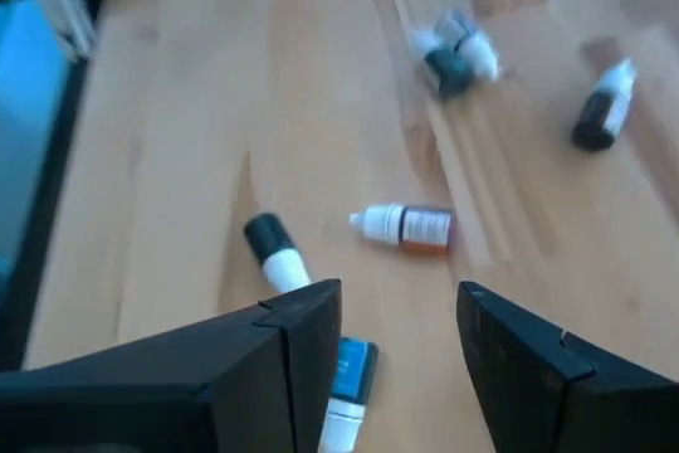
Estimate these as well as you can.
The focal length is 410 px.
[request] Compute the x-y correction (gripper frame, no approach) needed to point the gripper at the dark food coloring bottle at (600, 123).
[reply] Right: 9.5 cm; up: 3.5 cm
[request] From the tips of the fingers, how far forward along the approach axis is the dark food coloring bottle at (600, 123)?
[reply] Roughly 9.3 cm
